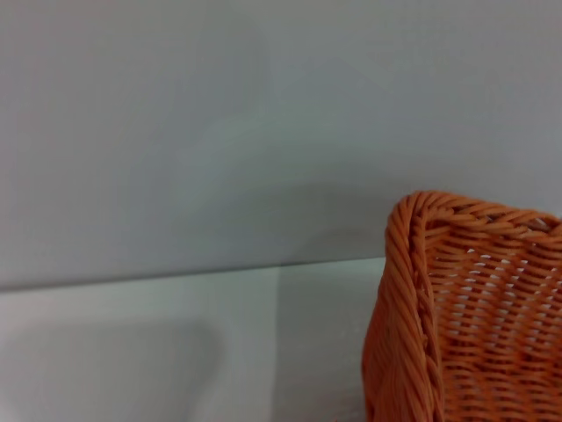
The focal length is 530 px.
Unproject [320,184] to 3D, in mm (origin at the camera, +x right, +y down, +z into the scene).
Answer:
(23, -15, 272)

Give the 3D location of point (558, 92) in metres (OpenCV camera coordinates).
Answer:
(0.137, -0.058, 0.262)

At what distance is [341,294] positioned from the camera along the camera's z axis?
1.101 ft

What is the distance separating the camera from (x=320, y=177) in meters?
0.268

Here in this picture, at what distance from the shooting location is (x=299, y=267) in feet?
1.117

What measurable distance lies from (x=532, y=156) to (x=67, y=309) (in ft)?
0.899

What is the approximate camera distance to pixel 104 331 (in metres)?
0.289

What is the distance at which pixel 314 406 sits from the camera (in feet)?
0.940

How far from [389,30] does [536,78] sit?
8.8cm

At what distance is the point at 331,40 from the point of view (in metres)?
0.202

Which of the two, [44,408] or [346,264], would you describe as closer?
[44,408]

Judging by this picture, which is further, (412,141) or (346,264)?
(346,264)

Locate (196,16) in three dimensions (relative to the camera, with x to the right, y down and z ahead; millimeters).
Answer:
(-27, -66, 181)

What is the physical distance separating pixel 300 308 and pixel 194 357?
70 millimetres

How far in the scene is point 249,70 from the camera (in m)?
0.205

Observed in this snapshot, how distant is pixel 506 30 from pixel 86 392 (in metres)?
0.252

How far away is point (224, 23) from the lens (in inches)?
7.31

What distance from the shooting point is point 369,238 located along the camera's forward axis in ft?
1.094

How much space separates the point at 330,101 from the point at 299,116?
0.015 metres

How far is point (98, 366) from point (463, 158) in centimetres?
21.9
